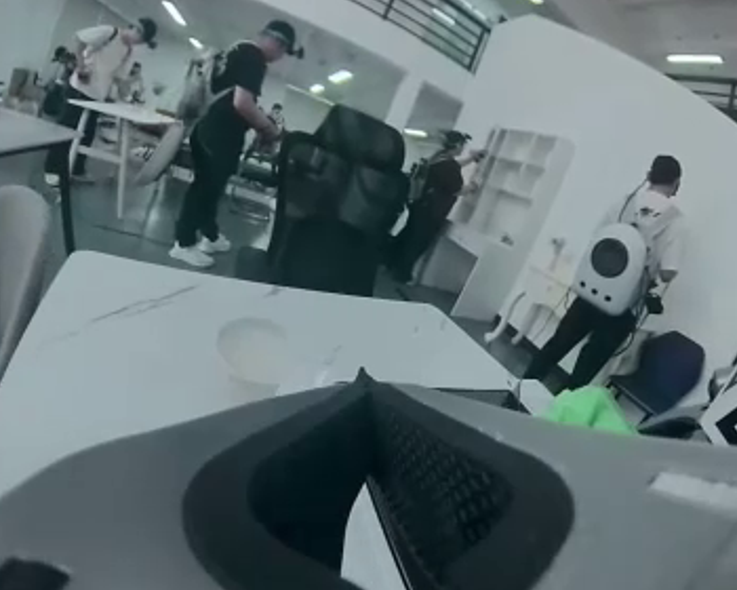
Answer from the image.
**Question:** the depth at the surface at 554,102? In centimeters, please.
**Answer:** ~260.5 cm

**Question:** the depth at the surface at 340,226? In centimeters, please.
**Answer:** ~111.9 cm

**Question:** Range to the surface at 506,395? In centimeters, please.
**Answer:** ~33.0 cm

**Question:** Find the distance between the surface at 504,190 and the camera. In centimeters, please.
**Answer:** ~297.9 cm

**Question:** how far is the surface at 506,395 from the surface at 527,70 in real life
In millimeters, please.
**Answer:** ~4095 mm

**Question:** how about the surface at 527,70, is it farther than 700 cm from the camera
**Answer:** No

